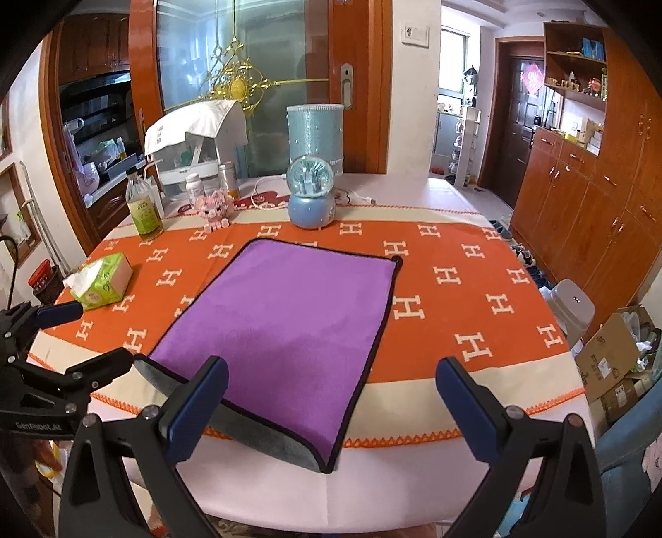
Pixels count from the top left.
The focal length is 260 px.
Q1. Which one is more in the foreground, the gold ornament at (236, 85) or pixel (530, 342)?
[1] the gold ornament at (236, 85)
[2] pixel (530, 342)
A1. [2] pixel (530, 342)

Q2. How far does the camera sit from pixel (262, 276)?
[1] 41.0 centimetres
[2] 19.9 centimetres
A2. [1] 41.0 centimetres

Q3. What depth would a depth sensor at the camera report for pixel (461, 130)?
[1] 350.7 centimetres
[2] 229.0 centimetres
A3. [2] 229.0 centimetres

Q4. From the camera's viewpoint, is pixel (345, 206) closer in than pixel (245, 389)?
[1] No
[2] Yes
A4. [1] No

Q5. how far away is pixel (361, 315) from the camera in this shot
[1] 35.0 centimetres
[2] 67.6 centimetres
A5. [1] 35.0 centimetres

Q6. I want to know how far pixel (248, 382) is from the camera.
[1] 16.3 centimetres
[2] 27.7 centimetres
A6. [2] 27.7 centimetres

